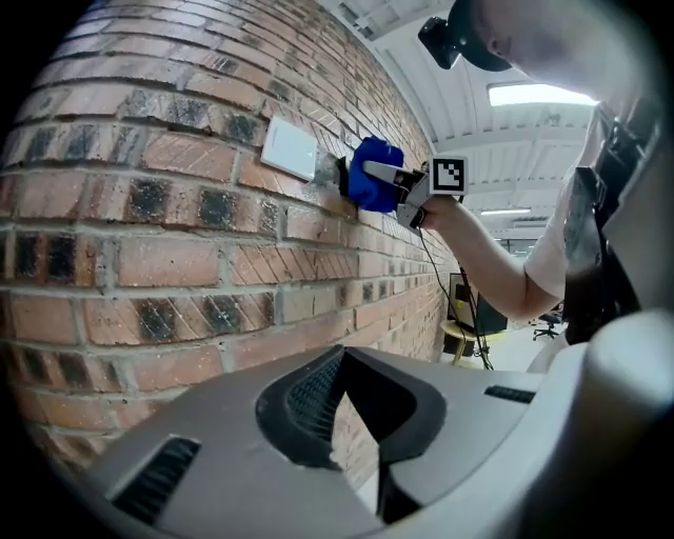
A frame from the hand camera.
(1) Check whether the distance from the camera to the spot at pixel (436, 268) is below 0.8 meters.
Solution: nope
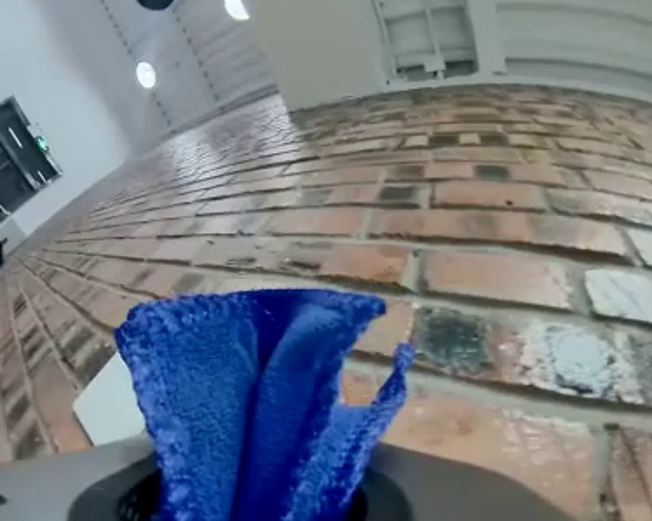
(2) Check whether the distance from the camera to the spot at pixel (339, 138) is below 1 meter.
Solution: yep
